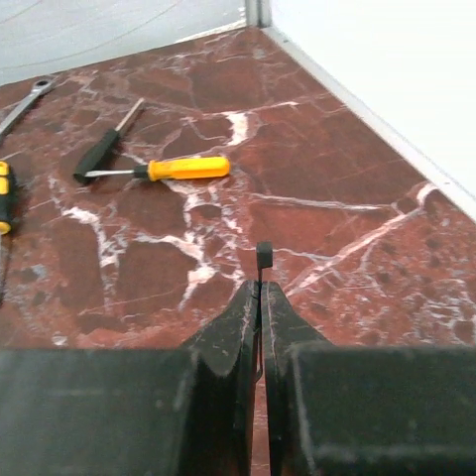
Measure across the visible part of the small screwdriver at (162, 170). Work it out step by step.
Physical size ~ 13.2 cm
Edges: (86, 176), (229, 165)
Size in pixels = sqrt((229 - 86)**2 + (176 - 165)**2) = 143 px
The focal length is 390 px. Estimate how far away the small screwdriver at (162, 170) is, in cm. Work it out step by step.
Depth = focal length * physical size / size in pixels = 390 * 13.2 / 143 = 36.0 cm
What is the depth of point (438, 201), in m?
0.329
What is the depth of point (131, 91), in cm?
47.5
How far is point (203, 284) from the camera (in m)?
0.288
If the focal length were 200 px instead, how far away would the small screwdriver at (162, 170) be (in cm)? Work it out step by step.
Depth = focal length * physical size / size in pixels = 200 * 13.2 / 143 = 18.5 cm
